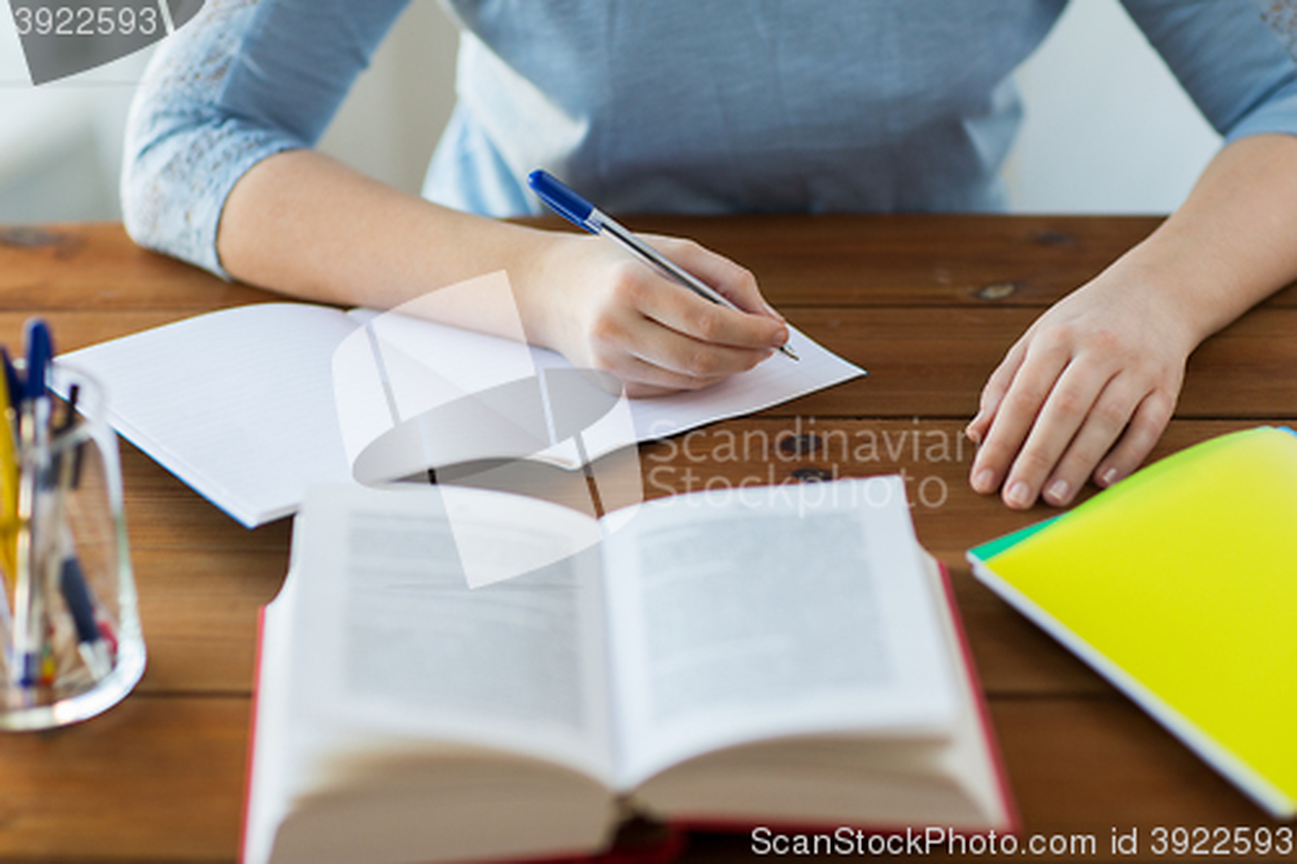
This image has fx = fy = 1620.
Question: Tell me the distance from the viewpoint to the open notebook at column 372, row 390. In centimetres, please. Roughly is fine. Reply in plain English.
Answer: The open notebook at column 372, row 390 appears at a camera distance of 62 centimetres.

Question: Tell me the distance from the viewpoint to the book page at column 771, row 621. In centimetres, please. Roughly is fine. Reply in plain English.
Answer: The book page at column 771, row 621 appears at a camera distance of 48 centimetres.

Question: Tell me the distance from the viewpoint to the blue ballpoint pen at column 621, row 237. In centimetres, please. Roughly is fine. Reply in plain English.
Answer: The blue ballpoint pen at column 621, row 237 appears at a camera distance of 62 centimetres.

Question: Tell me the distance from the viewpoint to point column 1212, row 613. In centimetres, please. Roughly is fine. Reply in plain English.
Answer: Point column 1212, row 613 appears at a camera distance of 51 centimetres.

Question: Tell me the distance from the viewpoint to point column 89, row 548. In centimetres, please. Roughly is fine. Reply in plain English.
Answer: Point column 89, row 548 appears at a camera distance of 49 centimetres.

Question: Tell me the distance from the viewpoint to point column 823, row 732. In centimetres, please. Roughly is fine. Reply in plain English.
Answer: Point column 823, row 732 appears at a camera distance of 45 centimetres.

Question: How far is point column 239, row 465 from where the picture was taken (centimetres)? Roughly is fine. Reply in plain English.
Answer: Looking through the camera, point column 239, row 465 is about 57 centimetres away.

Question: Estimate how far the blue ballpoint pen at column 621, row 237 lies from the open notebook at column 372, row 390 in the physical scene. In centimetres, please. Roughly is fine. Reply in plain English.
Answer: The estimated distance from the blue ballpoint pen at column 621, row 237 to the open notebook at column 372, row 390 is 11 centimetres.

